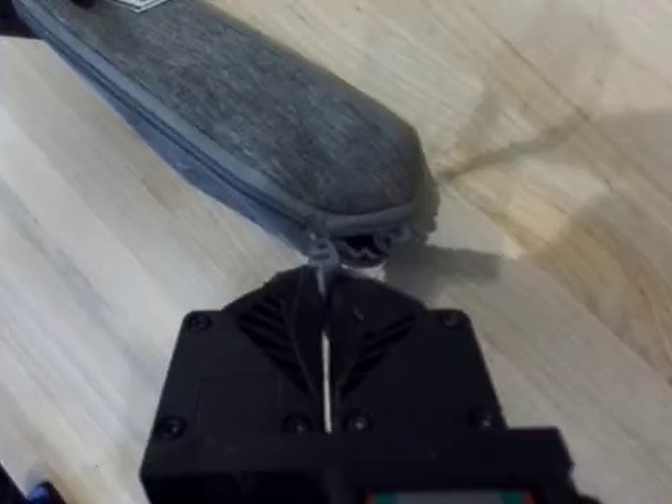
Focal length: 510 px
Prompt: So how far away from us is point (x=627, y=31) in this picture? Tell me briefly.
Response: Close to 8.7 inches.

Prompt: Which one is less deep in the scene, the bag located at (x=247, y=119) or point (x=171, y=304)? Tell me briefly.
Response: Should be the bag located at (x=247, y=119).

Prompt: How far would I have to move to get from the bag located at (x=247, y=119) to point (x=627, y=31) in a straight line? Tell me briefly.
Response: 6.5 inches or so.

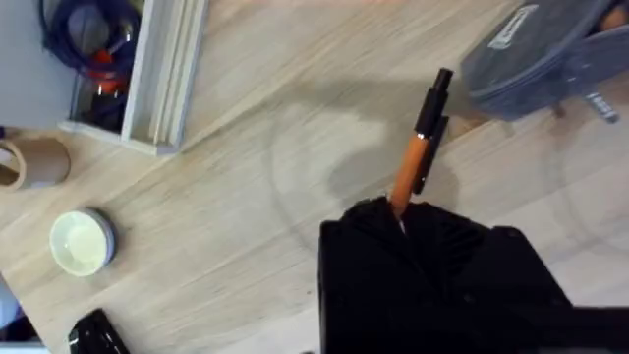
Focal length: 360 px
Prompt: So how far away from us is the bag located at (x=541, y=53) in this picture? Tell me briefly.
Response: Close to 10.1 inches.

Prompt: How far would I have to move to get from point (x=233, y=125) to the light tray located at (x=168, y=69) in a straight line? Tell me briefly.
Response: 3.5 inches or so.

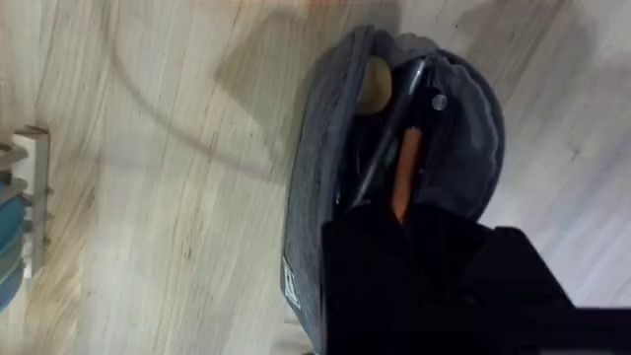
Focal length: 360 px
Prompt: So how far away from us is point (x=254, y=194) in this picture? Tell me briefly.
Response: Close to 11.3 inches.

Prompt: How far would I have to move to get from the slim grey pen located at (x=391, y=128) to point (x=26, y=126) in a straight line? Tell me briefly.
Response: 10.2 inches or so.

